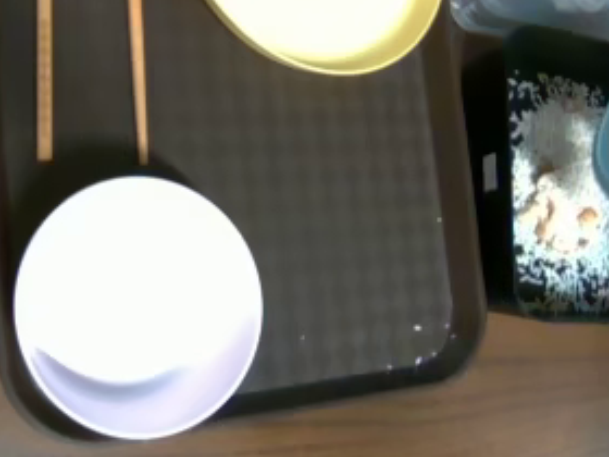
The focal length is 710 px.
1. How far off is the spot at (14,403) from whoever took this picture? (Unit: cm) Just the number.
32.2
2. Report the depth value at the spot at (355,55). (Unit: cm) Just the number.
45.2
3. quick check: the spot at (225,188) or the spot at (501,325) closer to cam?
spot at (225,188)
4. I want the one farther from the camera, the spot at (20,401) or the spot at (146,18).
spot at (146,18)
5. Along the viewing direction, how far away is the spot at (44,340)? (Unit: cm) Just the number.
32.5
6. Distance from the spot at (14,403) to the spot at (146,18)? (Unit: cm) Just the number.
21.7
